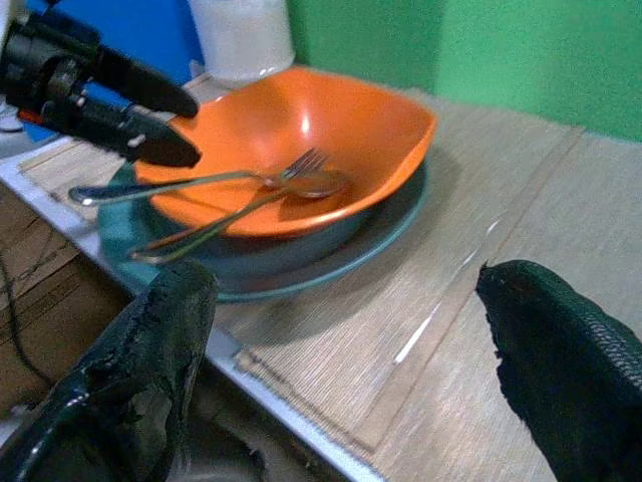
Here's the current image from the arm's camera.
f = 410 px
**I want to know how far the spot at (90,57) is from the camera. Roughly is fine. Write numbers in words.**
twenty-two centimetres

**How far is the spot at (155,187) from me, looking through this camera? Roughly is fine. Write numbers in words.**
twenty-four centimetres

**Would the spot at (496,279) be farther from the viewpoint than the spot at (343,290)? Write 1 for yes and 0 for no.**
0

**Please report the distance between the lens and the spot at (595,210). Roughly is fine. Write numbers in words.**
twenty-eight centimetres

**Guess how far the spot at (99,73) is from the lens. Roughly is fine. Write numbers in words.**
twenty-five centimetres

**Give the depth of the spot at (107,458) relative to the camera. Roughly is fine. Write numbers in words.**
six centimetres

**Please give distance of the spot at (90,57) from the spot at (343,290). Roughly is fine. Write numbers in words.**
nineteen centimetres

